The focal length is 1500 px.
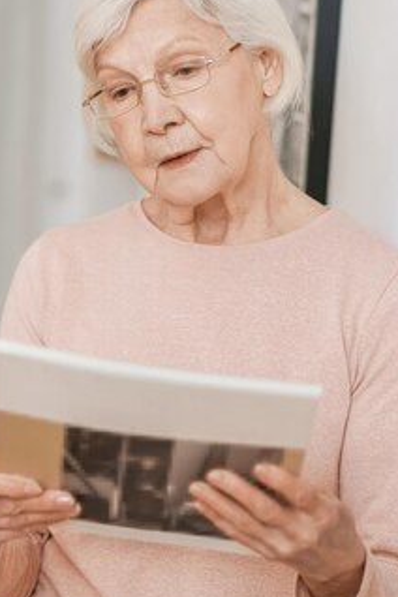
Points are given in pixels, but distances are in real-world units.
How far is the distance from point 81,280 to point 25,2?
1427 mm

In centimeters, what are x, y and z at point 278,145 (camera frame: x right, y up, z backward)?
(11, 20, -200)

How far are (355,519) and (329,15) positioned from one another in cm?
64

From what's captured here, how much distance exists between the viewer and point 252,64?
1.51 metres

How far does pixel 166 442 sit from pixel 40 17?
5.89 ft

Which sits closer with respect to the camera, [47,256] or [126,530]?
[126,530]

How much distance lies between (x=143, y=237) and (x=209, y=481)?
0.43m

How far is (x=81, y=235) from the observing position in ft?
5.22

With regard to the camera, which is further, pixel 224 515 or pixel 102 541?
pixel 102 541

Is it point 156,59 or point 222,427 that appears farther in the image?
point 156,59

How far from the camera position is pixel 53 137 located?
2.94 metres

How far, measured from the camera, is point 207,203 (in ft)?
5.08

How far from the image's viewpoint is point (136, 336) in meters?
1.51

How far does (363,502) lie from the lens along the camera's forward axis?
1420 mm

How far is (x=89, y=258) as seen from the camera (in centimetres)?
156

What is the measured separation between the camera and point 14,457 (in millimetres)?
1249

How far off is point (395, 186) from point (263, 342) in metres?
0.24

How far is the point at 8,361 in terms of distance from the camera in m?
1.16

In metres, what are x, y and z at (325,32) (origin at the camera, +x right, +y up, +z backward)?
(0.15, 0.32, -1.78)

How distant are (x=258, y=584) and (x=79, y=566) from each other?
18cm

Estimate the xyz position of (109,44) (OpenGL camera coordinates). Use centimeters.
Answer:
(-9, 25, -149)
